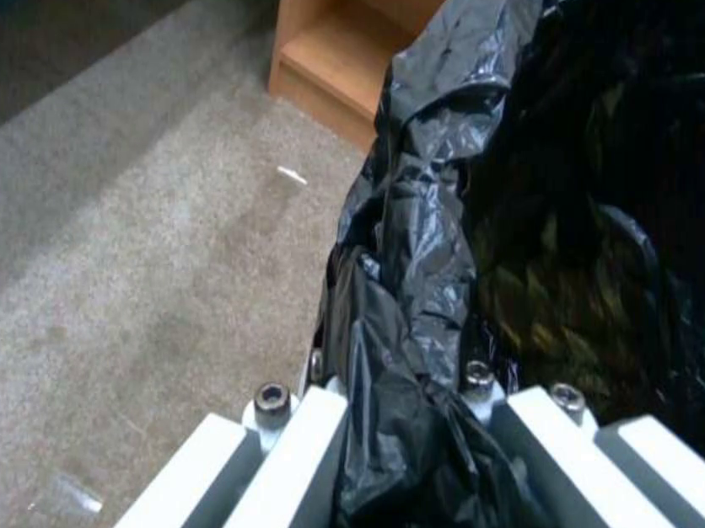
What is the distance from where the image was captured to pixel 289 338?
20.02 inches

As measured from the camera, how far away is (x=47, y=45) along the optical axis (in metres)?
0.623

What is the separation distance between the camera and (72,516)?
350 mm

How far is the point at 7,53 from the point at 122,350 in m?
0.420

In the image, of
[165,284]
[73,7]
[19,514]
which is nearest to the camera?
[19,514]

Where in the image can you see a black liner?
(444,229)

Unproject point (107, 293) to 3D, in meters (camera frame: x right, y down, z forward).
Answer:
(-0.278, 0.025, 0.460)

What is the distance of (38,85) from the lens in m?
0.579

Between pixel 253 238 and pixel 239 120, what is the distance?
7.55 inches

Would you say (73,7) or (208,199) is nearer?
(208,199)

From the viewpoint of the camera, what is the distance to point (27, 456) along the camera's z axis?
14.22 inches

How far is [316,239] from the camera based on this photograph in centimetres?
60.1

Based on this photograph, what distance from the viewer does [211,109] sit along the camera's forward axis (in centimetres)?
66.5

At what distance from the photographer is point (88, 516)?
35.4 cm

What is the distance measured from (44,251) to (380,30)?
2.138 feet

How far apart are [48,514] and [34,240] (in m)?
0.240

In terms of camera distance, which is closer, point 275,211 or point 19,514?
point 19,514

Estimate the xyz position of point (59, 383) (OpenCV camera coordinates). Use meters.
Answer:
(-0.290, 0.089, 0.399)
